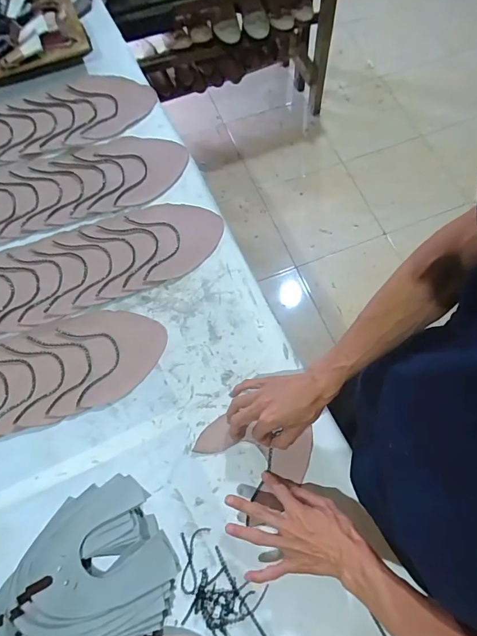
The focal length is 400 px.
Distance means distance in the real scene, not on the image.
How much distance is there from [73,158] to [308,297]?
95.4 cm

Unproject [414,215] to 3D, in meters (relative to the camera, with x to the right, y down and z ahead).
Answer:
(0.753, -0.433, 1.658)

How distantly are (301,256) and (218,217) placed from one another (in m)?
0.912

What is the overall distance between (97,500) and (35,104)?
0.821 m

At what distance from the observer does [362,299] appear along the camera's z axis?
60.61 inches

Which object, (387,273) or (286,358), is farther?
(387,273)

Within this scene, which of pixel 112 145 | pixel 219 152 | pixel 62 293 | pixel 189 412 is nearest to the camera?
pixel 189 412

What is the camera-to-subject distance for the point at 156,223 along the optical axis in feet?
2.562

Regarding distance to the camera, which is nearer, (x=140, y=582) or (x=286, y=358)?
(x=140, y=582)

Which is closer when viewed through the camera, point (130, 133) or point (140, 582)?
point (140, 582)

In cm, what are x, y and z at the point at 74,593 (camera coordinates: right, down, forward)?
(-20.7, 35.4, 51.1)

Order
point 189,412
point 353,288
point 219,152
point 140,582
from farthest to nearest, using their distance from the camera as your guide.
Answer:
point 219,152, point 353,288, point 189,412, point 140,582

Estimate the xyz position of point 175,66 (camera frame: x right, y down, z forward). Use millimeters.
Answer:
(-227, -938, 1577)

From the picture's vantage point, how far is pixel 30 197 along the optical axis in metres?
0.822

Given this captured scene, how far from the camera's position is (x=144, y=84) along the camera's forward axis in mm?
949

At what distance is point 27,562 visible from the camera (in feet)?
1.709

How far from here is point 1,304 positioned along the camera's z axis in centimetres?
73.8

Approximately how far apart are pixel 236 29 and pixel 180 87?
1.054 ft

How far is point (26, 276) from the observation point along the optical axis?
758 mm

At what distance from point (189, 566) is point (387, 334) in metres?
0.430

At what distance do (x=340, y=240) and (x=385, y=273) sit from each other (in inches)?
9.16

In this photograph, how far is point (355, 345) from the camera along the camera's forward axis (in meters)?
0.482

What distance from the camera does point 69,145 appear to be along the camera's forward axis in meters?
0.862
